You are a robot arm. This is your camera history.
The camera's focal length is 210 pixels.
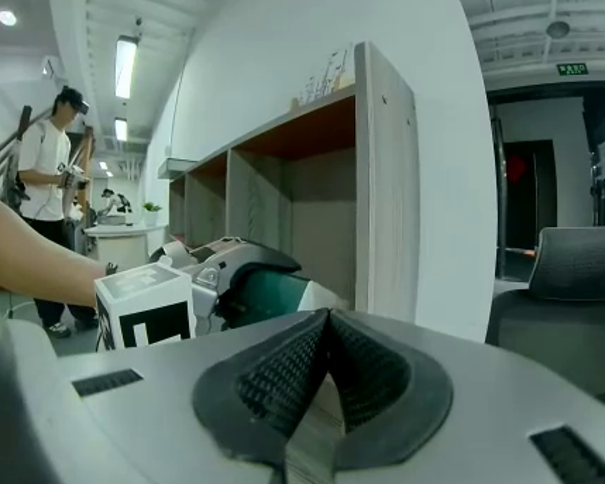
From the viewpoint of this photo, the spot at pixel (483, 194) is 19.2 centimeters away.
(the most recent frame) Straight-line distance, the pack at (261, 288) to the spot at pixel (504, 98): 342.2 centimeters.
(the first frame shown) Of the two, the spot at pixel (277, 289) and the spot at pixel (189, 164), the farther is the spot at pixel (189, 164).
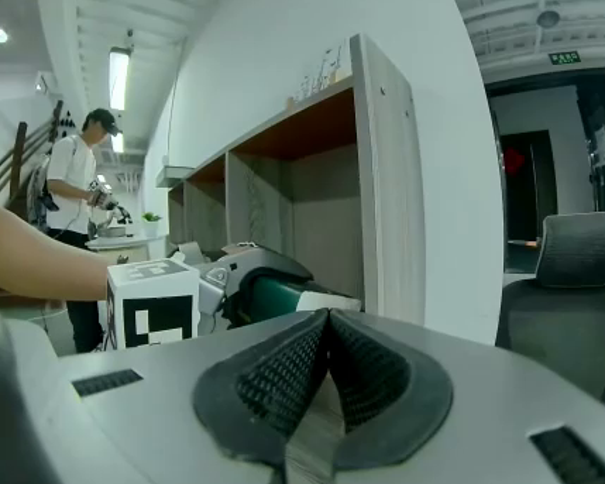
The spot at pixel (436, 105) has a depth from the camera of 20.6 centimeters.
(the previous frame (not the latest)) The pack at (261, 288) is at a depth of 22.9 centimeters.
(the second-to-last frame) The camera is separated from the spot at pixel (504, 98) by 158.5 centimeters.
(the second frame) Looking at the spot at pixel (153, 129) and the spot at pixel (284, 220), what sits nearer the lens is the spot at pixel (284, 220).
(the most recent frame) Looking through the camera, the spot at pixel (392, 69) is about 17.8 centimeters away.
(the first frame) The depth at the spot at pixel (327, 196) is 35.7 centimeters.
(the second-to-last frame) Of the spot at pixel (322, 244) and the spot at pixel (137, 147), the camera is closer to the spot at pixel (322, 244).
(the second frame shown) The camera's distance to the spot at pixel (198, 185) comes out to 58.6 centimeters.
